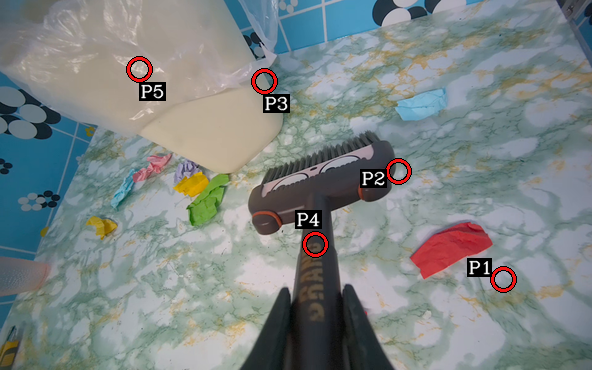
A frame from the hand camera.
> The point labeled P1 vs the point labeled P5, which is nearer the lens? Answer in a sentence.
Of the two, the point labeled P1 and the point labeled P5, the one nearest the camera is the point labeled P5.
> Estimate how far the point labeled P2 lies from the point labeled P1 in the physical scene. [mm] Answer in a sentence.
From the point labeled P1 to the point labeled P2 it is 166 millimetres.
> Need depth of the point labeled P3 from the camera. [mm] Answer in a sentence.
Seen from the camera, the point labeled P3 lies at a depth of 328 millimetres.
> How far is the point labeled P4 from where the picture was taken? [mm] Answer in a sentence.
The distance from the camera to the point labeled P4 comes out to 107 millimetres.
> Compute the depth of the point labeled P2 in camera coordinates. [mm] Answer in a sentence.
The point labeled P2 has a depth from the camera of 313 millimetres.
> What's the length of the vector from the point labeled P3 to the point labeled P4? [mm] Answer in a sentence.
In the real scene, the point labeled P3 and the point labeled P4 are separated by 293 millimetres, point to point.
